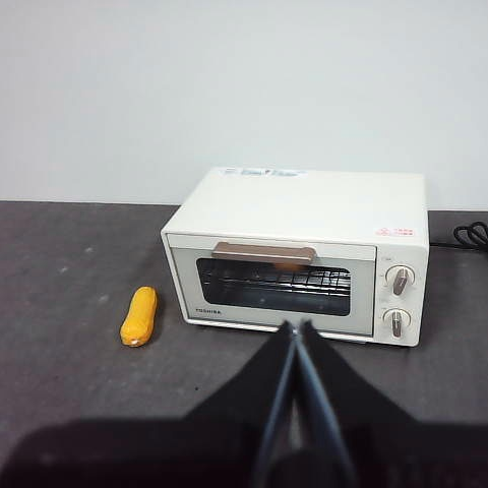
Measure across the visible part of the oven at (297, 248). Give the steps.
Real size ≈ 35.4 cm
Edge pixels: (161, 235), (428, 262)
Apparent size = √((428 - 161)² + (262 - 235)²) = 268 px
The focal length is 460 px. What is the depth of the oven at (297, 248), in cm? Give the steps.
Depth = focal length × real size / apparent size = 460 × 35.4 / 268 = 60.8 cm
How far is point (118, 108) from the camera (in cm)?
98.5
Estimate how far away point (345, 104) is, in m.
0.92
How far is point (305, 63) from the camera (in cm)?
88.9
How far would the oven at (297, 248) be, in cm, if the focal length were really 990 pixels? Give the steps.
Depth = focal length × real size / apparent size = 990 × 35.4 / 268 = 130.8 cm
